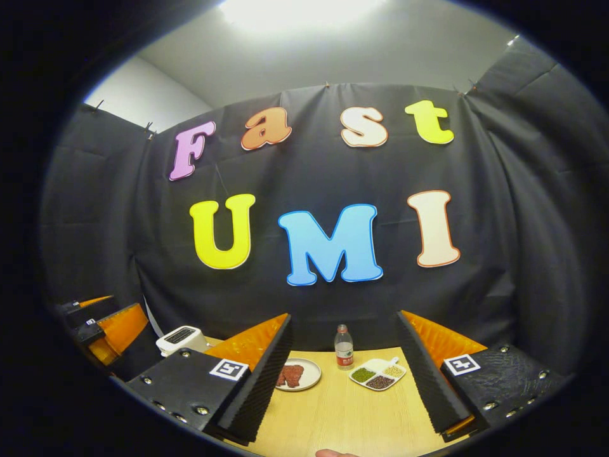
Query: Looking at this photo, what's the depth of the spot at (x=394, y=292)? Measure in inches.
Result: 25.2 in
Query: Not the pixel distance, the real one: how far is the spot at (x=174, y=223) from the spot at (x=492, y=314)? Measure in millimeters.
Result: 1455 mm
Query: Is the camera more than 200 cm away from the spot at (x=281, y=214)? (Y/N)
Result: N
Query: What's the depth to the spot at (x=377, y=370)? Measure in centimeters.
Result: 48.8 cm
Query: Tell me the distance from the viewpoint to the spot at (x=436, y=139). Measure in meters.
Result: 0.633 m
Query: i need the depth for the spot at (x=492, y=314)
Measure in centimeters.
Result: 48.4 cm
